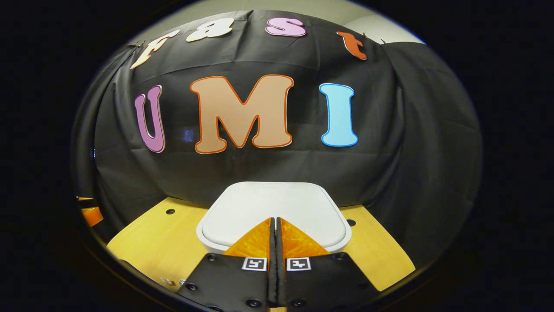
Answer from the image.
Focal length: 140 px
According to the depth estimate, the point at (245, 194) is 24 cm from the camera.
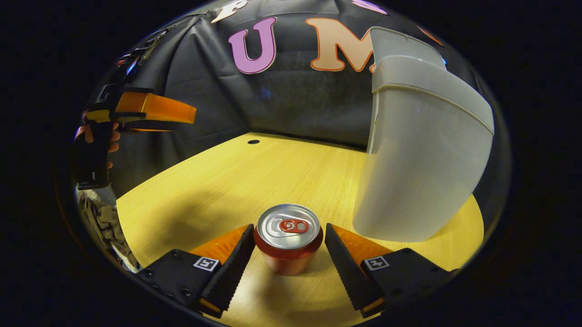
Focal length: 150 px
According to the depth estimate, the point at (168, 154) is 52 cm from the camera.
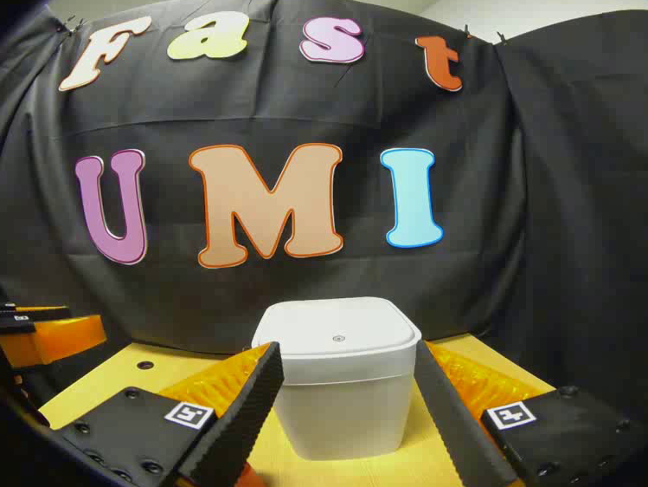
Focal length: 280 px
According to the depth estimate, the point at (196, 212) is 56 cm from the camera.
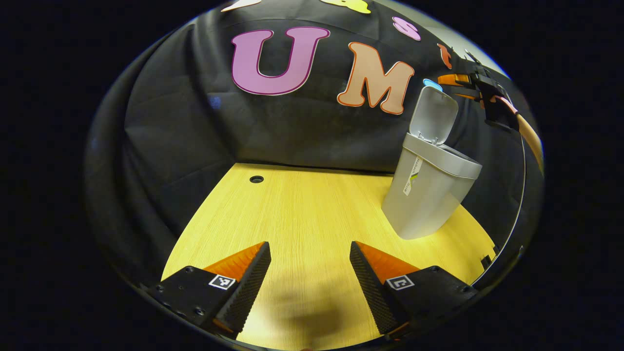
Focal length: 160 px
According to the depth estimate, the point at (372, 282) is 8 cm from the camera.
